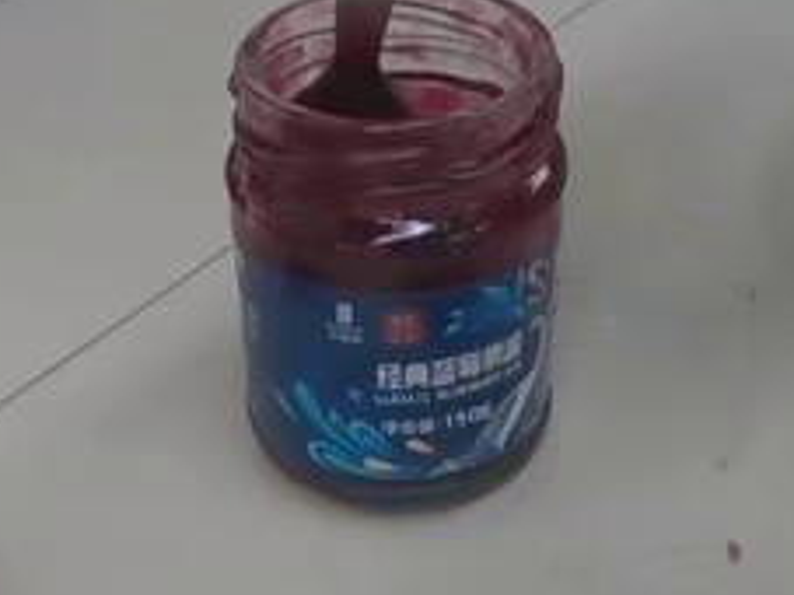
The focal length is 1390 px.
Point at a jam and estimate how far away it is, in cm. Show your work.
Pixel: (400, 239)
Edges: (397, 5), (397, 502)
Span in the image = 502 − 5 = 497 px
Actual span ≈ 8.6 cm
Depth = focal length × actual span / span in the image = 1390 × 8.6 / 497 = 24.1 cm
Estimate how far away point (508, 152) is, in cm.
21.7
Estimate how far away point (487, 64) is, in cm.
23.0
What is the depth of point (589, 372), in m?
0.28
